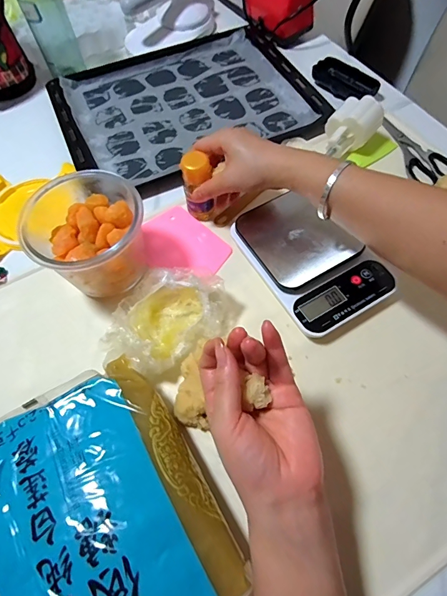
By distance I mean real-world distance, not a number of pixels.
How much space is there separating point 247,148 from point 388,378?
0.288 metres

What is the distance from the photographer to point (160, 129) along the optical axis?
579mm

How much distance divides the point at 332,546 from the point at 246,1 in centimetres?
84.3

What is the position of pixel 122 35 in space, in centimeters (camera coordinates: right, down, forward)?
(-19.1, -49.3, 68.5)

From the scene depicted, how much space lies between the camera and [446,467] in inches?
13.62

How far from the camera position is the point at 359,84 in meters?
0.595

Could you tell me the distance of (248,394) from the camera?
0.265 metres

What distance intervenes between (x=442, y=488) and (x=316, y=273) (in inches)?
9.45

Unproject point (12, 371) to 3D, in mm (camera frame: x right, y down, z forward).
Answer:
(-239, 83, 413)

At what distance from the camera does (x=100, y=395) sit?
340mm

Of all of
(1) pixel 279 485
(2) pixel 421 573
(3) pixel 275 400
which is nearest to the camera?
(1) pixel 279 485

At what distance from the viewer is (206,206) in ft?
1.552

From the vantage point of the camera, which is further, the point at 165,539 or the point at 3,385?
the point at 3,385

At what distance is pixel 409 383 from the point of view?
38.1 centimetres

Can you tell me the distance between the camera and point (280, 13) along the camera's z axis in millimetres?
624

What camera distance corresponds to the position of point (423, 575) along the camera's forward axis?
310mm

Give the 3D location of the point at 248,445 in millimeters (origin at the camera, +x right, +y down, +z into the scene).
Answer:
(16, 98, 243)

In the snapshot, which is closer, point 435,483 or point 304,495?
point 304,495

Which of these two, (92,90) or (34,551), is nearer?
(34,551)

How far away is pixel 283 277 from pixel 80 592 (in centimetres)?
32.7

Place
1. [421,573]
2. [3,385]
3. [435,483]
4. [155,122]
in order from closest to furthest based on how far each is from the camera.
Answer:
[421,573] → [435,483] → [3,385] → [155,122]

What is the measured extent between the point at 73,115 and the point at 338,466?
2.019 ft

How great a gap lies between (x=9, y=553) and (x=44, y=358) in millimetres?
190
